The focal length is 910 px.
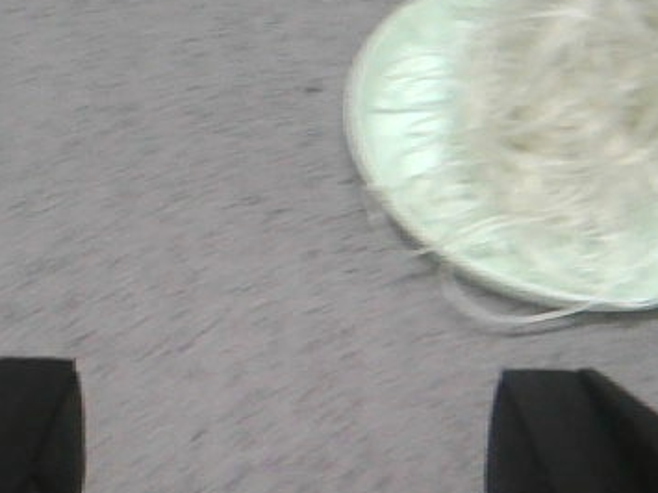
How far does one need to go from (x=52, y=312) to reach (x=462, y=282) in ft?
0.493

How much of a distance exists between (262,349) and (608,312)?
4.88 inches

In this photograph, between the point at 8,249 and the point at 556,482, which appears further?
the point at 8,249

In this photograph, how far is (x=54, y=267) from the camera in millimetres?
341

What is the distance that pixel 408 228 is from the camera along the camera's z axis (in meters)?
0.327

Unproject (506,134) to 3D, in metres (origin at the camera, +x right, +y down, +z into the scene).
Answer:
(0.063, -0.040, 0.325)

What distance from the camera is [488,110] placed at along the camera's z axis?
0.330 m

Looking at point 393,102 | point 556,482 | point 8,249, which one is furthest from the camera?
point 393,102

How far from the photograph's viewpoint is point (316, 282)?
33.7 centimetres

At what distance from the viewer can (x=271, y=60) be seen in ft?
1.344

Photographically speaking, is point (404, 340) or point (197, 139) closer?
point (404, 340)

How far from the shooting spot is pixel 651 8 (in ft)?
0.985

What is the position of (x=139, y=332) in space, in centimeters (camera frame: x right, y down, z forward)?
(-6.8, 3.1, 32.4)

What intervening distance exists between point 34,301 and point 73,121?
9.2 cm

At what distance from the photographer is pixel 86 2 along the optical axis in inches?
17.10

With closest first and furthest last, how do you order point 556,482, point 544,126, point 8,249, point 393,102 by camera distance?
1. point 556,482
2. point 544,126
3. point 8,249
4. point 393,102

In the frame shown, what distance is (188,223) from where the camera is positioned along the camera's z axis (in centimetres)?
35.3

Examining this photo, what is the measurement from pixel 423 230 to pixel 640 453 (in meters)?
0.235

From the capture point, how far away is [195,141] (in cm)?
37.9

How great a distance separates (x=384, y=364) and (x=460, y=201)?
0.067 metres

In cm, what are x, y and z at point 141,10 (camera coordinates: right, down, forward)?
(-9.0, -11.4, 43.1)

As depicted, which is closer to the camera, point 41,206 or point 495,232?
point 495,232

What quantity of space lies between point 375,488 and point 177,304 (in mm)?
98
